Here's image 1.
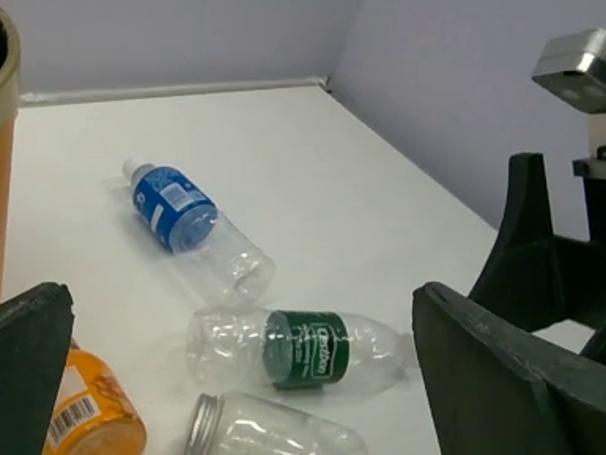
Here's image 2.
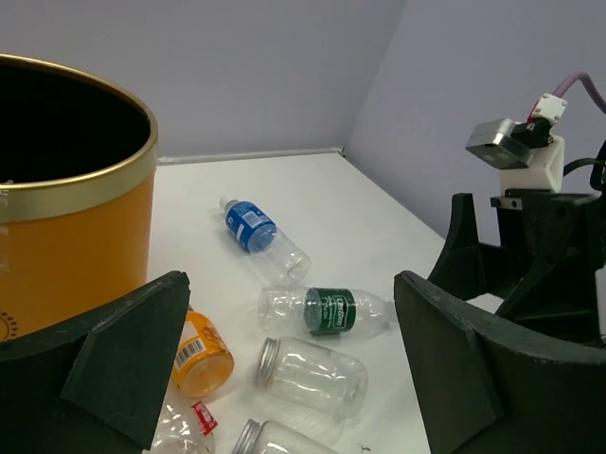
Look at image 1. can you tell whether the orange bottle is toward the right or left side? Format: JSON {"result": "left"}
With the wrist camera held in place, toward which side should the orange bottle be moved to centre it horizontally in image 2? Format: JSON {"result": "right"}
